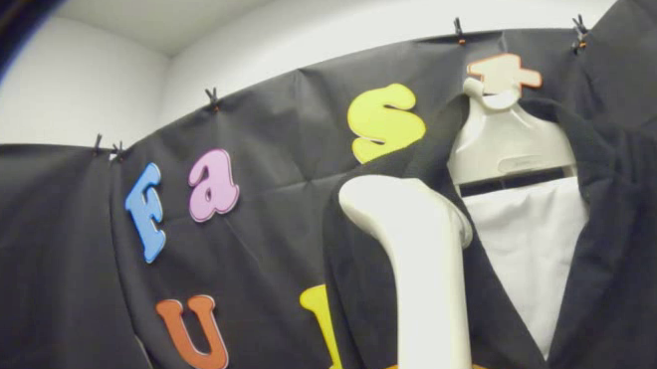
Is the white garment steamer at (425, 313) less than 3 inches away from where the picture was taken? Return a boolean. false
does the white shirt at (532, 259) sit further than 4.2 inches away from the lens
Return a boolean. true
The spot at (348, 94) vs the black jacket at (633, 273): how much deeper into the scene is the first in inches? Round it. 26
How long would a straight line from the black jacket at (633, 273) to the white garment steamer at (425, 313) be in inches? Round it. 10
